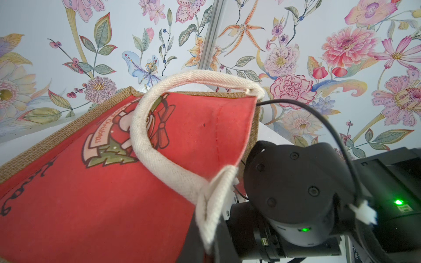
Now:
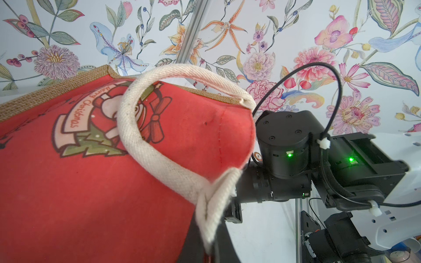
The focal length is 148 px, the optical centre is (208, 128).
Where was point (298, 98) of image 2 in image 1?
[332, 88]
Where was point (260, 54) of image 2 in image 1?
[281, 48]
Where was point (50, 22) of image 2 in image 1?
[93, 59]
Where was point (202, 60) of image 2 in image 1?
[222, 66]
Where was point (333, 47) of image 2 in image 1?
[371, 23]
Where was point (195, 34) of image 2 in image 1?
[213, 42]
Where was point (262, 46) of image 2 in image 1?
[283, 39]
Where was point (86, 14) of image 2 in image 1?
[118, 46]
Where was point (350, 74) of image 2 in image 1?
[400, 50]
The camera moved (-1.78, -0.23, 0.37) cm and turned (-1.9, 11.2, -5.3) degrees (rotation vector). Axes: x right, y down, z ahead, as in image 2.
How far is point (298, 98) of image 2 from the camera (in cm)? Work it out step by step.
Match in image 1: (332, 88)
Lens distortion: small
Corrected for the turn = (332, 88) rotated by (1.9, -11.2, 5.3) degrees = (293, 97)
Parallax in x = 293 - 298 = -5 px, too small to triangulate
Depth by eye: about 58.0 cm
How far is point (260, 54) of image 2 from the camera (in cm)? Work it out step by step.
Match in image 1: (281, 48)
Lens distortion: small, but non-square pixels can throw off triangulation
Depth by eye: about 58.8 cm
